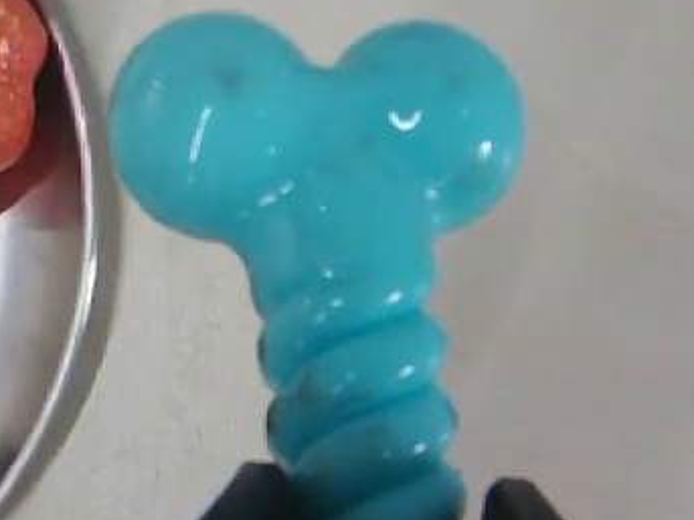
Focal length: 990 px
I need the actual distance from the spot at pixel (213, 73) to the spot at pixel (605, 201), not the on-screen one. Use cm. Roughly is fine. 18cm
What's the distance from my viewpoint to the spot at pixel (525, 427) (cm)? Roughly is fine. 28cm
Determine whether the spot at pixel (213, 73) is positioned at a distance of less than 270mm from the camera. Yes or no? Yes
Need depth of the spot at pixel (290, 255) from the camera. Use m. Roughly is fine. 0.12m
